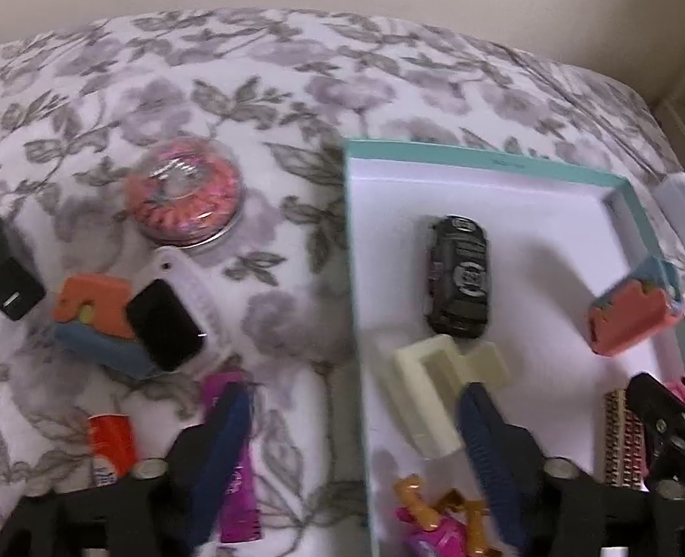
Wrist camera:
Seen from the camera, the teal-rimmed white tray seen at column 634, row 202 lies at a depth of 25.6 centimetres.
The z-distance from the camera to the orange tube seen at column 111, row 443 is 14.9 centimetres.
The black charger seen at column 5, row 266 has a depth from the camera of 16.1 centimetres.
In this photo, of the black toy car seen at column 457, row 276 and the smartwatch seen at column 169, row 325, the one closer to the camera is the smartwatch.
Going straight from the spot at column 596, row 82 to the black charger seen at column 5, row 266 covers 59.9 centimetres.
